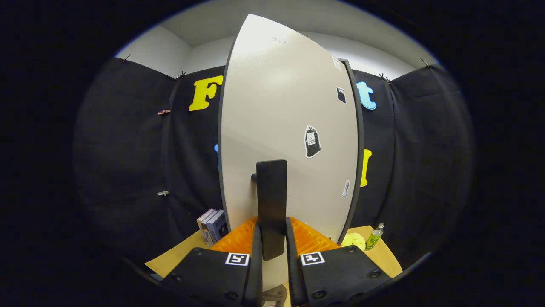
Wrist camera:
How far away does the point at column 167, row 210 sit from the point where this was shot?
Maybe 30in.
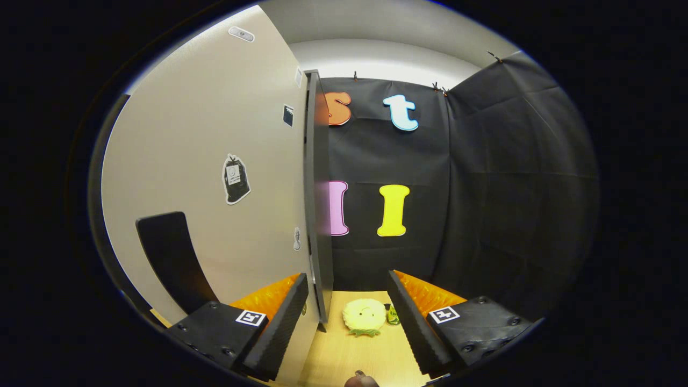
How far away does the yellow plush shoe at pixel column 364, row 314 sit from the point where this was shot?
Maybe 19in.
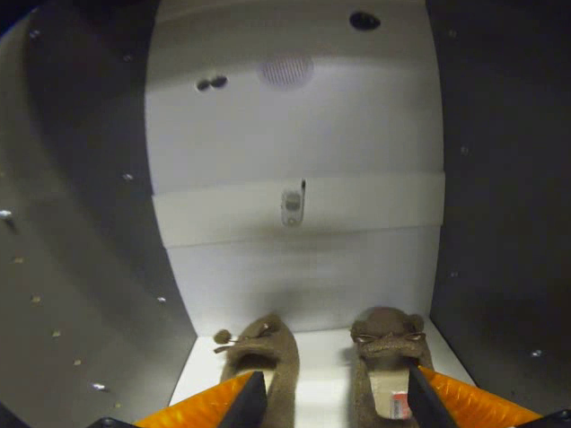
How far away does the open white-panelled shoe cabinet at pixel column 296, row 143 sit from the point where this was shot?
Maybe 12in.
